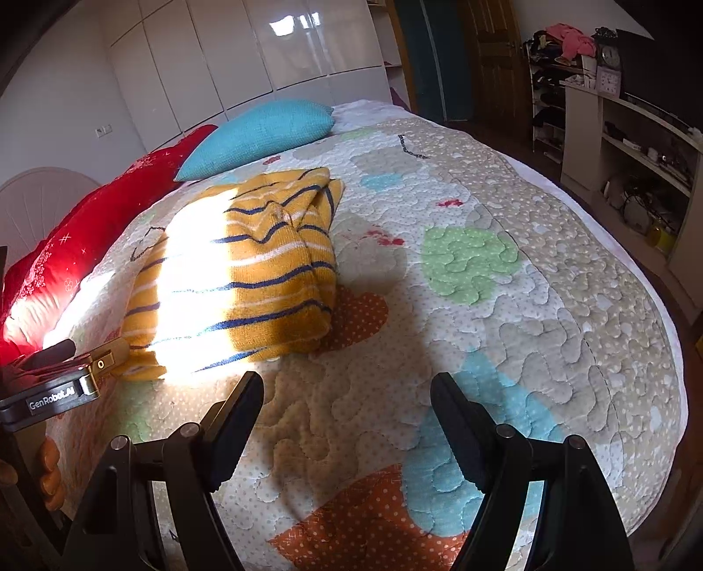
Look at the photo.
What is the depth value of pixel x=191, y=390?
16.6 cm
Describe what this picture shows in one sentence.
A gripper is held over a bed with a patterned quilt, where a folded striped cloth and some pillows lie, with cabinets and cluttered shelves in the background.
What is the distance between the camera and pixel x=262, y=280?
17.7 cm
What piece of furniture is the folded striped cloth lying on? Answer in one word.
Bed
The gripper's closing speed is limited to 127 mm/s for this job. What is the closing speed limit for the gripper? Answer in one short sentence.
The gripper's closing speed limit is 127 mm/s.
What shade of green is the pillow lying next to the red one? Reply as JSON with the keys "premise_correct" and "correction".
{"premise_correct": false, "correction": "The pillow next to the red one is blue, not green."}
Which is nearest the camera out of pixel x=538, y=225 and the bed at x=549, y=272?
the bed at x=549, y=272
